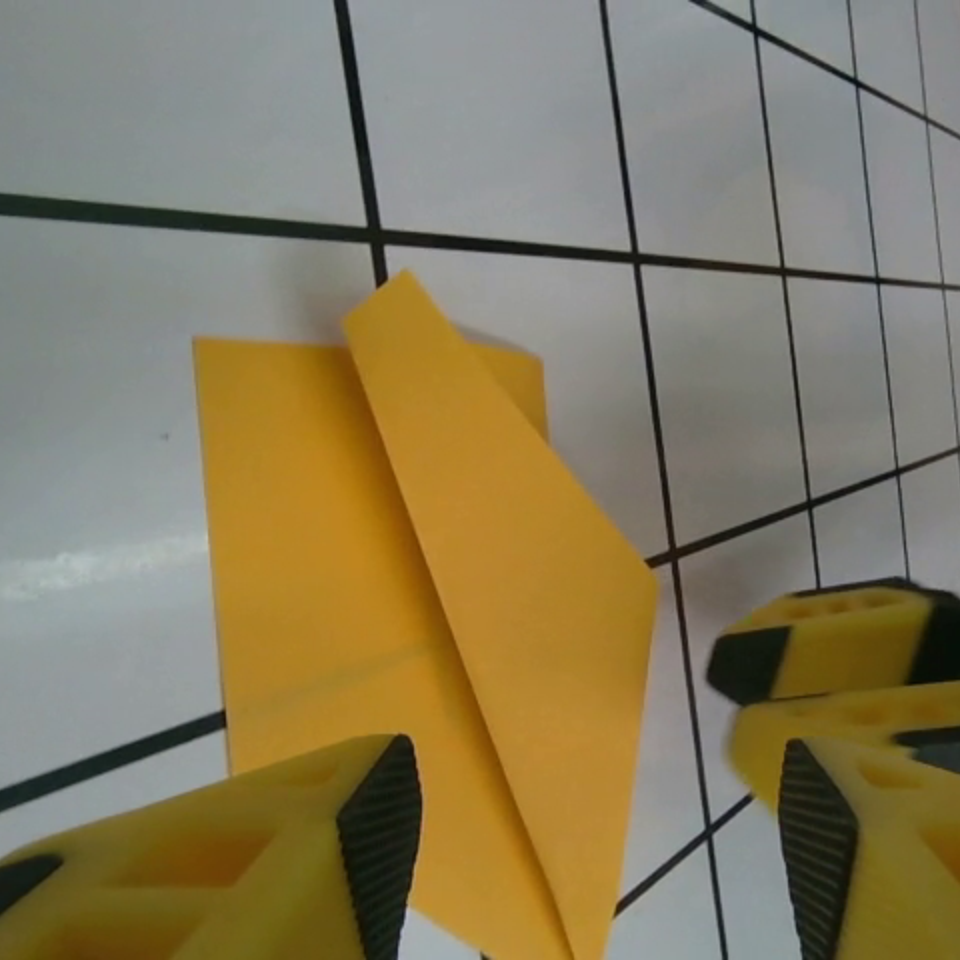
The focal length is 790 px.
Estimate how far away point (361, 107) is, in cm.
18.8
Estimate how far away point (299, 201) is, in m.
0.175
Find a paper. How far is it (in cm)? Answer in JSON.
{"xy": [421, 579], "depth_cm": 19.5}
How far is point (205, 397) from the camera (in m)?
0.159
